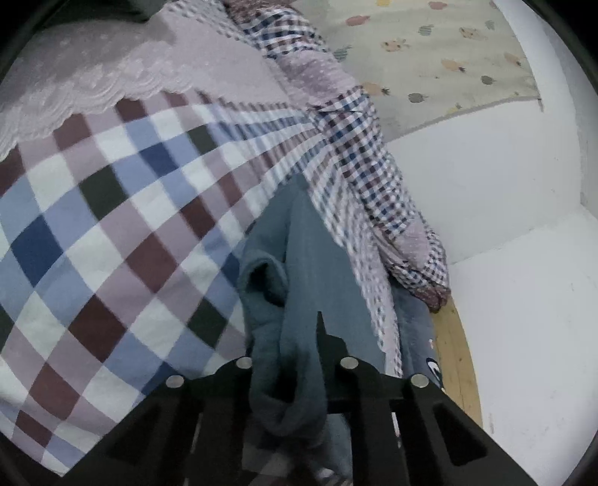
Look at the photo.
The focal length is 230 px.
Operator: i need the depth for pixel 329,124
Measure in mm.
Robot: 718 mm, roughly.
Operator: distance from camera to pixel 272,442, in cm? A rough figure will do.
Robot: Its depth is about 14 cm.
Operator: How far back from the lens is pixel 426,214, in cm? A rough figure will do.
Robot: The camera is 136 cm from pixel 426,214.
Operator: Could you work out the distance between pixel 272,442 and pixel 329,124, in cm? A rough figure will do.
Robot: Just about 87 cm.
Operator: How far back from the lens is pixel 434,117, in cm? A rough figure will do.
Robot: It's roughly 98 cm from the lens.
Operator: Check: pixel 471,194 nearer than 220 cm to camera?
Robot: yes
